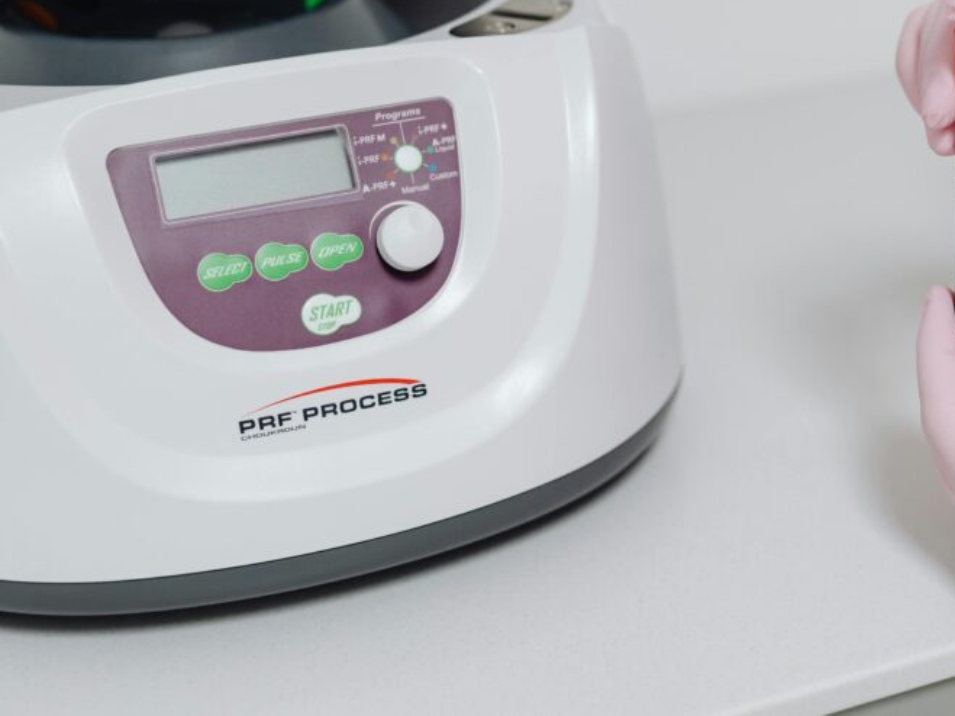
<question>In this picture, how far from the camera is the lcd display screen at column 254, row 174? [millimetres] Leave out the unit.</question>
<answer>836</answer>
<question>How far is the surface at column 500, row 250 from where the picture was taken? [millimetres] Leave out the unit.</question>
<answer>850</answer>
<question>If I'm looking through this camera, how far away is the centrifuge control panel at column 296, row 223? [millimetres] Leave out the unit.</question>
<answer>839</answer>
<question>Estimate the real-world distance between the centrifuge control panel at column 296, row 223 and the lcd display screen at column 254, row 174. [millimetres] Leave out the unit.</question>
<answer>22</answer>
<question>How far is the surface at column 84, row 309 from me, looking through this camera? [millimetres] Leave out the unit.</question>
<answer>803</answer>
